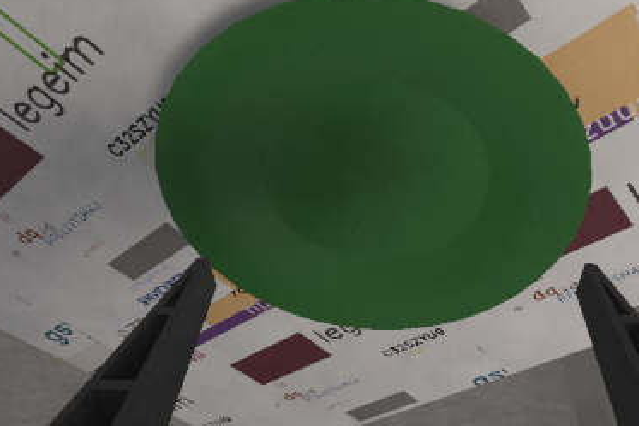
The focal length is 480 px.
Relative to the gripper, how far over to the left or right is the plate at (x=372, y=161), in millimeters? left: 13
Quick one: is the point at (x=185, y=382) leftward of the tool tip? yes
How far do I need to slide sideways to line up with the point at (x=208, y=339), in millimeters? left: 137
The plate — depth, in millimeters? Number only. 245
